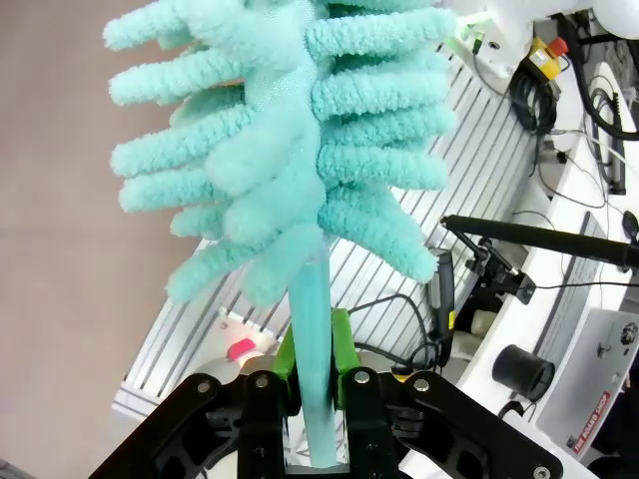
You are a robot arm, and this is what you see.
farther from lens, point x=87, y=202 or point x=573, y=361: Point x=573, y=361.
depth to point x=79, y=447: 34.8 centimetres.
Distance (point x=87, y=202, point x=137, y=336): 15.2 centimetres.
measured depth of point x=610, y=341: 61.8 centimetres.
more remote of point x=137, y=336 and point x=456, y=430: Point x=137, y=336.
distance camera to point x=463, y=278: 64.3 centimetres.
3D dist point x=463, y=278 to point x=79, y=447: 68.8 centimetres.
